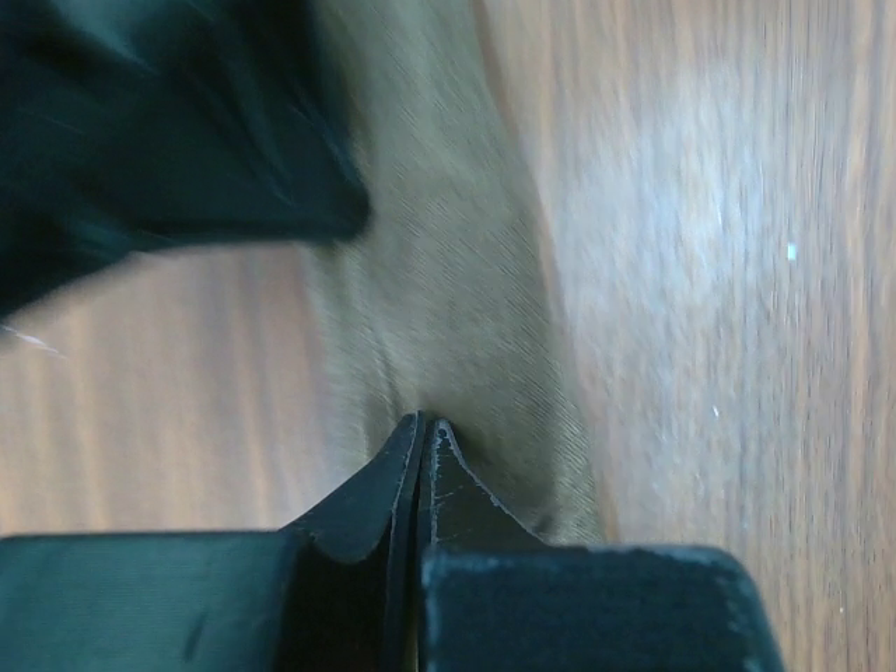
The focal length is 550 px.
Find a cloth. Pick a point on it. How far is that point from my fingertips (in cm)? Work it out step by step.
Where the fingertips would meet: pixel (426, 430), depth ≈ 14.8 cm
Cloth: pixel (434, 311), depth ≈ 17.1 cm
Ahead = object depth − fingertip depth = 17.1 − 14.8 = 2.3 cm
Right of the fingertips ≈ 0.1 cm
Down from the fingertips ≈ -3.3 cm
Distance = √(ahead² + right² + down²) = √(2.3² + 0.1² + (-3.3)²) = 4.0 cm
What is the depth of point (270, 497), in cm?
19.0
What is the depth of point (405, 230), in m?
0.169
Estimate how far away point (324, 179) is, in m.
0.143
